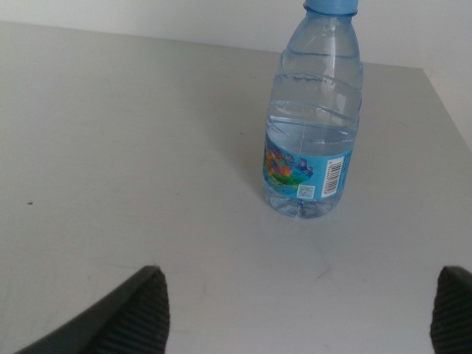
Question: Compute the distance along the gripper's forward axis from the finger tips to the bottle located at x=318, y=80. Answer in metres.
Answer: Still 0.182 metres.

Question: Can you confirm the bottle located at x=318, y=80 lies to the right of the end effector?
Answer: yes

